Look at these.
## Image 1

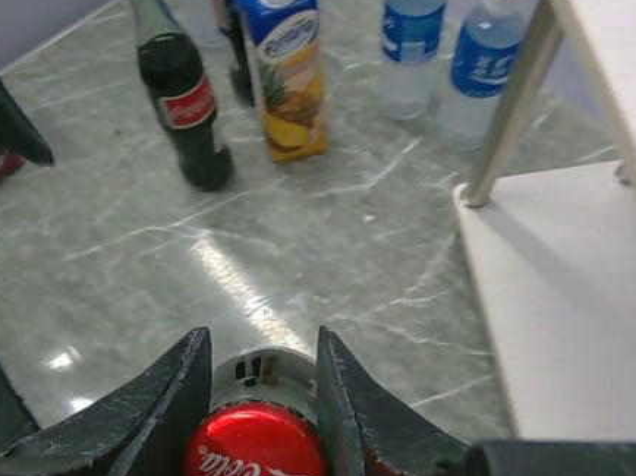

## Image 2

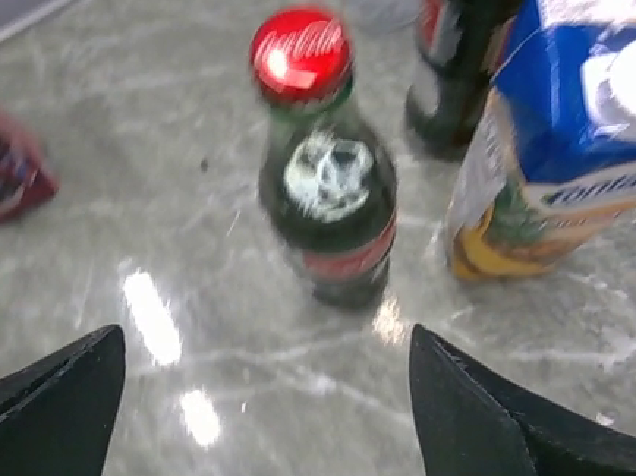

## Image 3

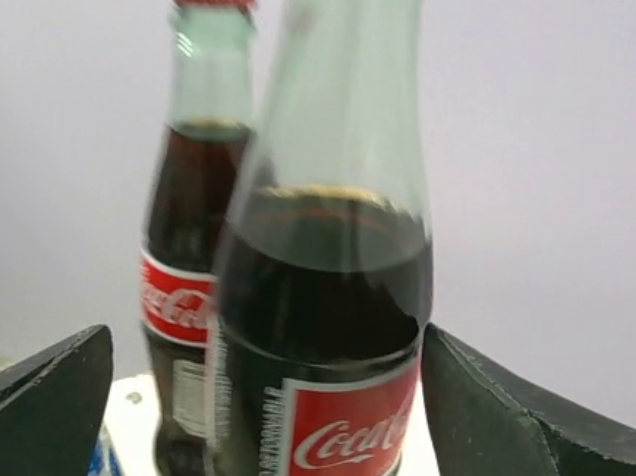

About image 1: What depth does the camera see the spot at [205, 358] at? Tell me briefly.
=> Approximately 11.7 centimetres.
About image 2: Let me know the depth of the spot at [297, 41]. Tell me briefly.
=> Maybe 15.1 centimetres.
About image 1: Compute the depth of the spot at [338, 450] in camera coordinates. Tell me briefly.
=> Maybe 7.2 centimetres.
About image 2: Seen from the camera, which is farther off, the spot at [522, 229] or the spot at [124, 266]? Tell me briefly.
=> Looks like the spot at [124, 266].
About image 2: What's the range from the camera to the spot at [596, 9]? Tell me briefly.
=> Looks like 20.7 centimetres.
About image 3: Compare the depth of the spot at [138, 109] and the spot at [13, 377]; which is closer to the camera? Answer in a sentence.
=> The spot at [13, 377] is closer.
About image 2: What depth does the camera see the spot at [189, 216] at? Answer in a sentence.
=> It's about 44.6 centimetres away.
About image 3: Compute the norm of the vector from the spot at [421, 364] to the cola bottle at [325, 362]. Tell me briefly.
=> Just about 2.7 centimetres.
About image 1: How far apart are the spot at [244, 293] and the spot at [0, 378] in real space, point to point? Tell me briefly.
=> Around 27.6 centimetres, point to point.
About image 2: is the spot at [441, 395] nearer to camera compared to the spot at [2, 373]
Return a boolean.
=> true
